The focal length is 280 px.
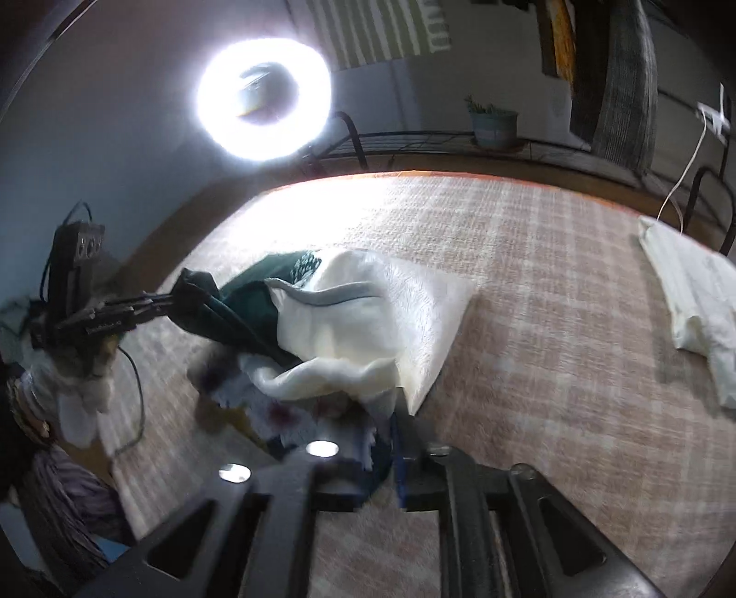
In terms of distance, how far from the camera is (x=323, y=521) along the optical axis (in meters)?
0.158

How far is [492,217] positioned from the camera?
12.68 inches

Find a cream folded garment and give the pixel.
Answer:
(690,294)

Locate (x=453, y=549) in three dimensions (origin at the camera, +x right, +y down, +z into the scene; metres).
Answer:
(0.018, 0.050, 0.043)

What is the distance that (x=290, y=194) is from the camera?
549mm

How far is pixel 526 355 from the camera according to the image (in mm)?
202

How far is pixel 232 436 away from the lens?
0.707 feet

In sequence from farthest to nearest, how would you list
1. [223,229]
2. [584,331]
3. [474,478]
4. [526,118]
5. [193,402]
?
[526,118]
[223,229]
[193,402]
[584,331]
[474,478]

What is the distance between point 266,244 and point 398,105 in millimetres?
1289

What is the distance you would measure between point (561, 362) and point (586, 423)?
0.056 m

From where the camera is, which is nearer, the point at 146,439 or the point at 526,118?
the point at 146,439

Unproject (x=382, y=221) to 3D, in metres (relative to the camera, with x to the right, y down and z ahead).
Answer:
(0.016, -0.130, 0.369)

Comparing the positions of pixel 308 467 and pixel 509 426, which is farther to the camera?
pixel 509 426

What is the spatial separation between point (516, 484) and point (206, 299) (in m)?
0.251

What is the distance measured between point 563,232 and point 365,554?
386 millimetres

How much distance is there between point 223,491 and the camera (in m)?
0.057

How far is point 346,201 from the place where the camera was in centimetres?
44.6

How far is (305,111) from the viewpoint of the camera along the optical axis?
46.8 centimetres
